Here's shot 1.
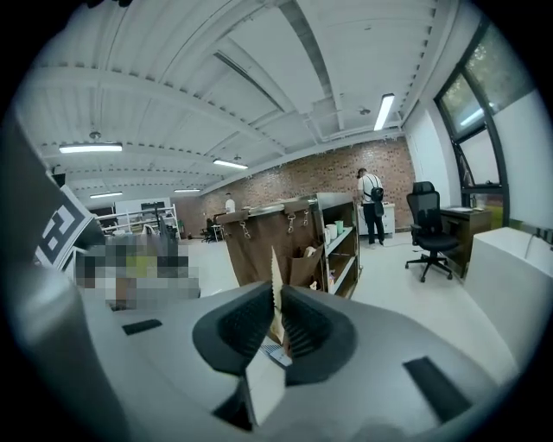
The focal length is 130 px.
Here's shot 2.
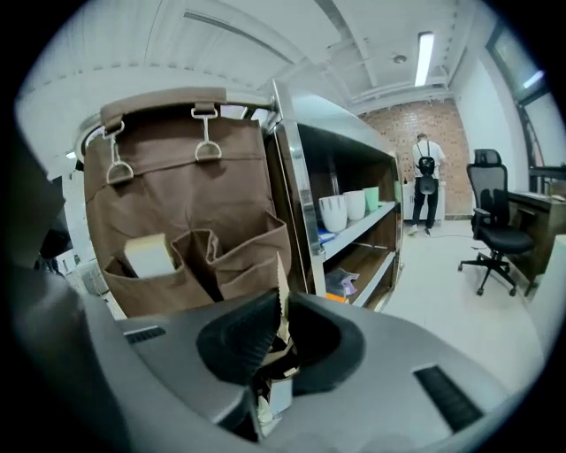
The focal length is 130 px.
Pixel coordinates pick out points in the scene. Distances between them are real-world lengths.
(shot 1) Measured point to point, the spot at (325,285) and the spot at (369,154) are 3.6 meters apart.
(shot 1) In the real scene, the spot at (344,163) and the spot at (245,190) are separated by 3.6 meters, point to point.
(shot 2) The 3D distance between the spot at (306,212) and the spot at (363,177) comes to 0.7 meters.
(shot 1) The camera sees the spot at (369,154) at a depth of 2.7 meters.
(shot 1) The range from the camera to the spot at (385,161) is 2.5 meters.
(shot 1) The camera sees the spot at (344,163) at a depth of 3.1 meters.
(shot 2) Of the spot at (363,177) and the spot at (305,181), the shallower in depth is the spot at (305,181).
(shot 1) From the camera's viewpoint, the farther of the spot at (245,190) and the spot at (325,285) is the spot at (245,190).
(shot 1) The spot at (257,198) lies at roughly 4.9 meters from the camera.
